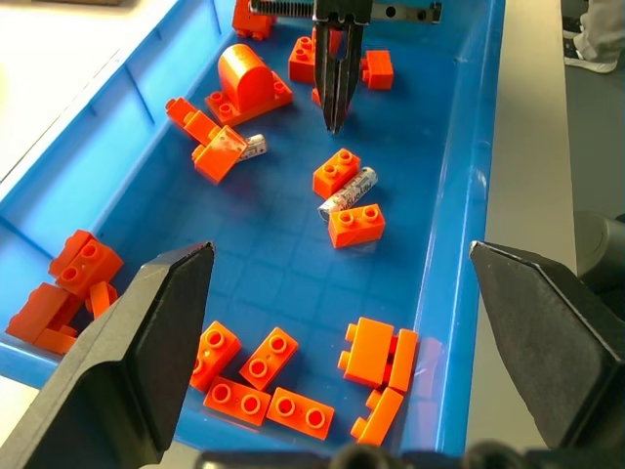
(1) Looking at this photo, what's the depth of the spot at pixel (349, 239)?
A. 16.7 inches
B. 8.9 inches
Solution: B
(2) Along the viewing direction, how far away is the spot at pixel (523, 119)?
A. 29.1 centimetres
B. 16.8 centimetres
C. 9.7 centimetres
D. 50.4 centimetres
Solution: A
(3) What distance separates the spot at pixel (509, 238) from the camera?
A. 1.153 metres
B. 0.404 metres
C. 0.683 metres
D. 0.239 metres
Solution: D
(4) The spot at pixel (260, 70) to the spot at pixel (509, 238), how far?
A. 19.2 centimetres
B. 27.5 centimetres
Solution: A
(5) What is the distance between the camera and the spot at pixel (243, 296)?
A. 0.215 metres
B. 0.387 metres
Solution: A
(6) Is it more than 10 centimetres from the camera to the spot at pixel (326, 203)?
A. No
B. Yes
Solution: B
